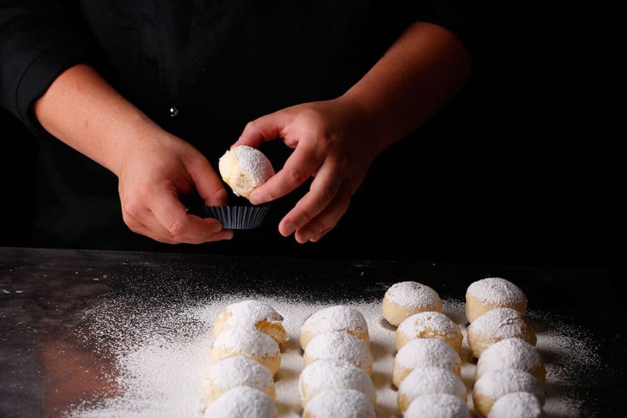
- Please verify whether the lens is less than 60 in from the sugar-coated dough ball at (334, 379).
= Yes
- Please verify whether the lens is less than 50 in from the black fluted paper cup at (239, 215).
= Yes
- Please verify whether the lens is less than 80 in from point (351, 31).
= Yes
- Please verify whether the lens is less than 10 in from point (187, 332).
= No
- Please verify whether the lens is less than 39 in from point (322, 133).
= Yes
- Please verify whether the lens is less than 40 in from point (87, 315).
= Yes
